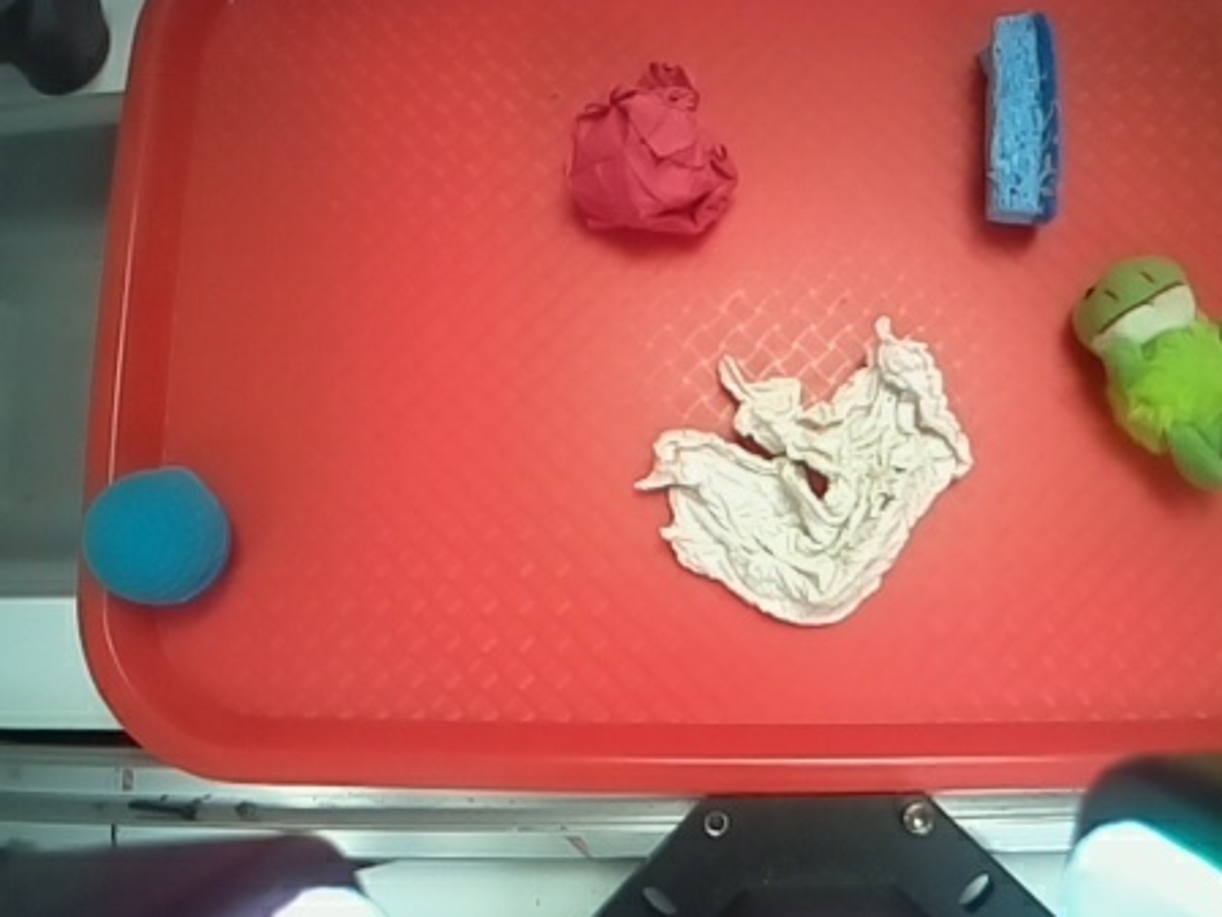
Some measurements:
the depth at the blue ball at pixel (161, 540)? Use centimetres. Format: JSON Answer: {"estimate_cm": 24.7}
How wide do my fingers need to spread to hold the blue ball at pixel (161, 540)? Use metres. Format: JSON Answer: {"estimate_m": 0.039}
